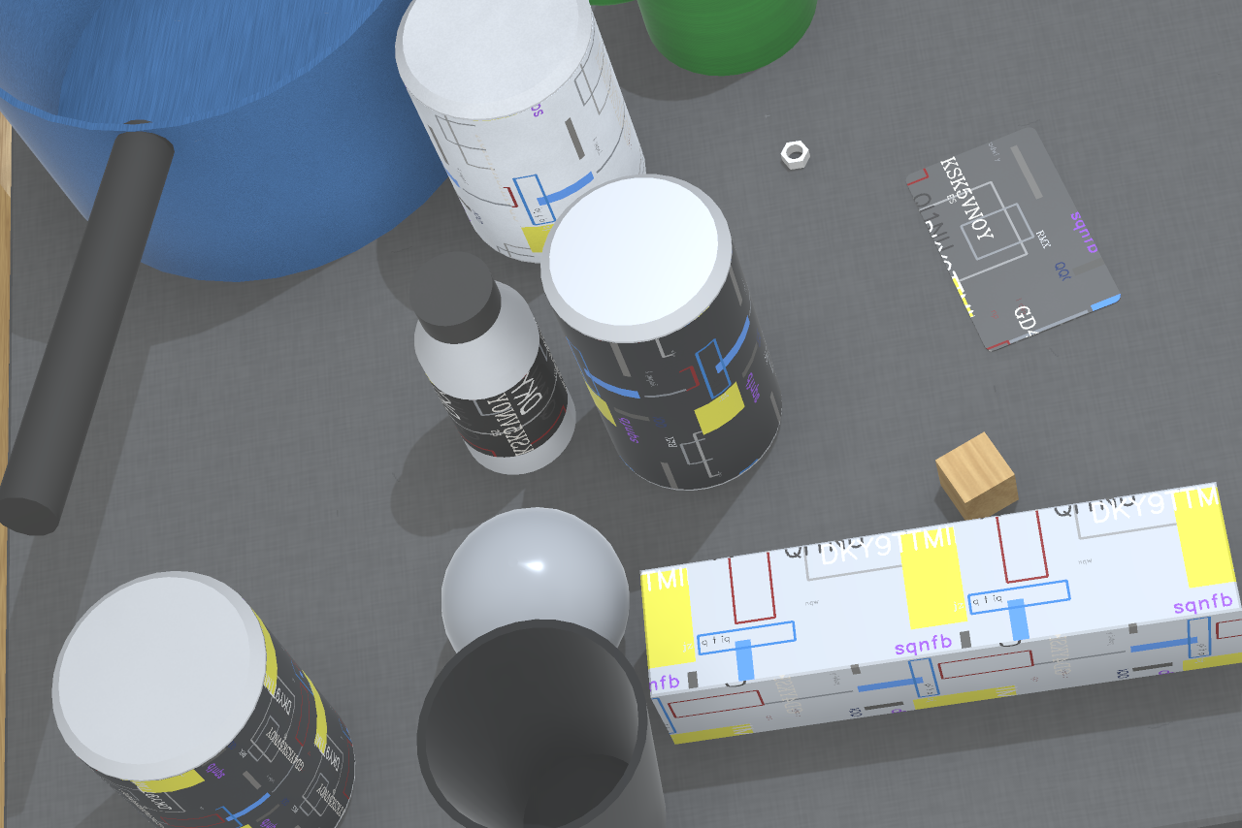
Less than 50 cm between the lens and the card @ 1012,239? no
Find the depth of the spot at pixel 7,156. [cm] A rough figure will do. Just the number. 233
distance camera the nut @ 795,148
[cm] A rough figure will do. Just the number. 104
